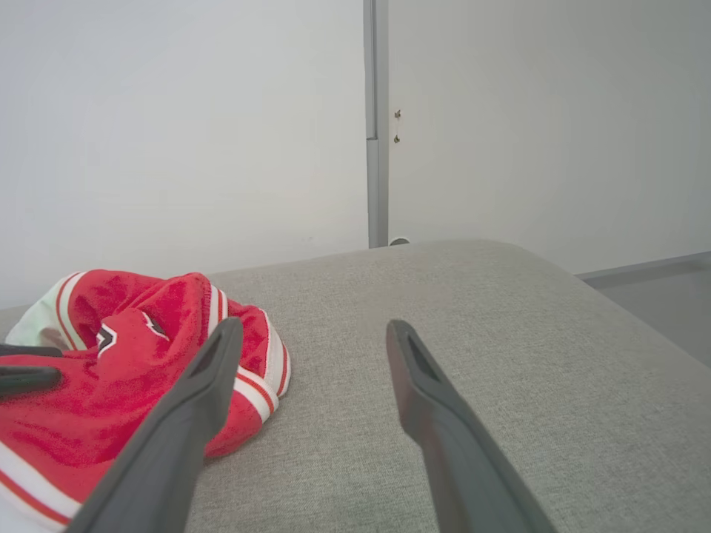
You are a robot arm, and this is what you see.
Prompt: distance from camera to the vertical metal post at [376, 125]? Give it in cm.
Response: Roughly 56.2 centimetres from the viewpoint.

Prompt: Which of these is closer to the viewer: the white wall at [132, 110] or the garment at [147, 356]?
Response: It's the garment.

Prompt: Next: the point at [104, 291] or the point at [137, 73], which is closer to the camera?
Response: the point at [104, 291]

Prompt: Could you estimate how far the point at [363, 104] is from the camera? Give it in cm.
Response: It's 52.6 centimetres away.

